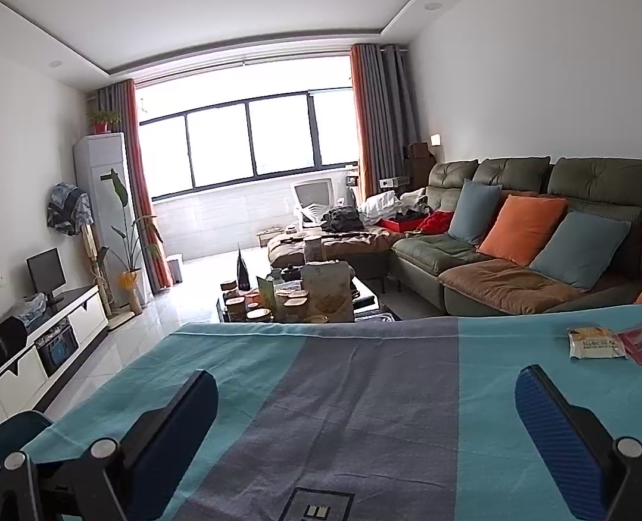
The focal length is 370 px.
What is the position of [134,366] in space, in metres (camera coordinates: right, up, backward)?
(-0.227, -0.123, -0.386)

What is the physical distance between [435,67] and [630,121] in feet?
7.29

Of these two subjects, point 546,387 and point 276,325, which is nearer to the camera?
point 546,387

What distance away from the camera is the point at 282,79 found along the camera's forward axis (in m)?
4.14

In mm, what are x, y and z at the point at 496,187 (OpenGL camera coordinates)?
(1021, 442, -1944)

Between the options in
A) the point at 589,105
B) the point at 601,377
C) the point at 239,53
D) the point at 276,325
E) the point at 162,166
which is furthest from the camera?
the point at 162,166

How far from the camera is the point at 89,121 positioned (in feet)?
9.95

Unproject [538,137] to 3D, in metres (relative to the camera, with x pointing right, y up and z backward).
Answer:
(1.313, 0.780, -1.882)

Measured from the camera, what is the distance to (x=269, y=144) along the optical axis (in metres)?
4.49

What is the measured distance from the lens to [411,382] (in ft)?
0.97

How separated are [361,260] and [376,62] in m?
2.31

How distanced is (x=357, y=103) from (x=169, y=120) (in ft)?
8.11

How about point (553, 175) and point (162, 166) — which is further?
point (162, 166)

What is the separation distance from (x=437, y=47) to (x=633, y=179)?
7.930 feet

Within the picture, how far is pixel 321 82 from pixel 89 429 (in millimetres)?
4743

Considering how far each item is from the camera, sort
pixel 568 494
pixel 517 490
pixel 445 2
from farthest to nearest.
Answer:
pixel 445 2
pixel 517 490
pixel 568 494

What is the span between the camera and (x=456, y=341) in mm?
342

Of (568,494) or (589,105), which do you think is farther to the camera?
(589,105)

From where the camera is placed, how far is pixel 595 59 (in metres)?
1.26

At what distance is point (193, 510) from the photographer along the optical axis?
0.18 meters

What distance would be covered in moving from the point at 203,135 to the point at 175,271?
179.8 cm

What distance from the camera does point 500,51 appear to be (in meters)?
2.04

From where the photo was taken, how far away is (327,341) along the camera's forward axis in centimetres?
38.7
